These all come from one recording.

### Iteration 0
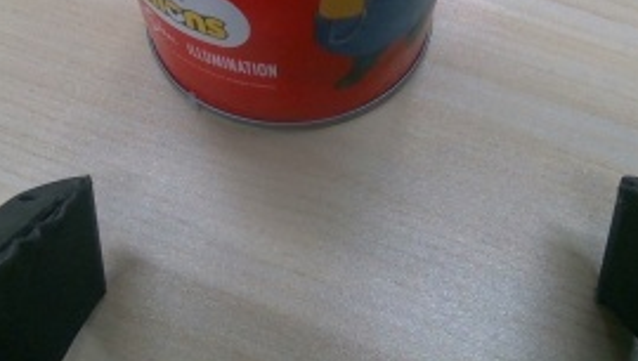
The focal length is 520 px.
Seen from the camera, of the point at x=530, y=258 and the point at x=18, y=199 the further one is the point at x=530, y=258.

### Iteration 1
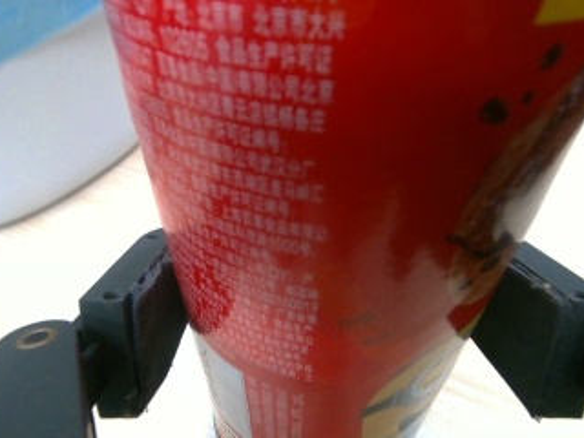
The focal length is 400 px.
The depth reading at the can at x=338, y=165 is 42mm.
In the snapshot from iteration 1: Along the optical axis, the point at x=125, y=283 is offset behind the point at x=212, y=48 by 31mm.

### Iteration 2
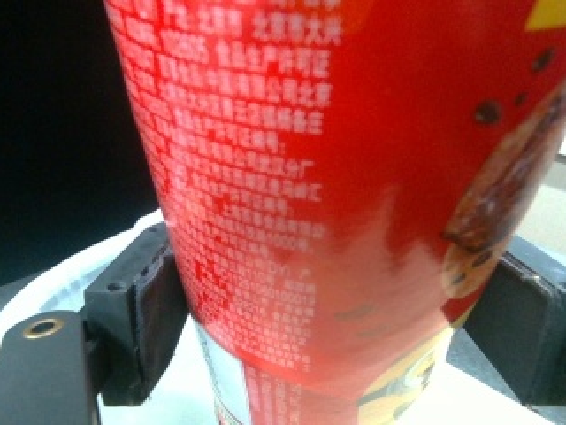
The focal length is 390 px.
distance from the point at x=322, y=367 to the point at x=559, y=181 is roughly 1509mm
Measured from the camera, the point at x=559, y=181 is 1261mm away.
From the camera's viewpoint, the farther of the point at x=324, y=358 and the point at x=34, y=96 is the point at x=34, y=96.
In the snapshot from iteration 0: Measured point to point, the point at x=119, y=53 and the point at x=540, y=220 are 104mm apart.
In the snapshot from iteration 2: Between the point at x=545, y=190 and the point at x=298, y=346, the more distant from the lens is the point at x=545, y=190.
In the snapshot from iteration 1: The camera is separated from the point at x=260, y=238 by 50mm.
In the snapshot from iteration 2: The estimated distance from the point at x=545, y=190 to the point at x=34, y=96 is 1476mm.
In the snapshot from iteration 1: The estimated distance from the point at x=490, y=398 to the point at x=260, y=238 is 152mm.
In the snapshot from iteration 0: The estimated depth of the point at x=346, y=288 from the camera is 102mm.
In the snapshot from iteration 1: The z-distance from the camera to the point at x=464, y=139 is 41mm.
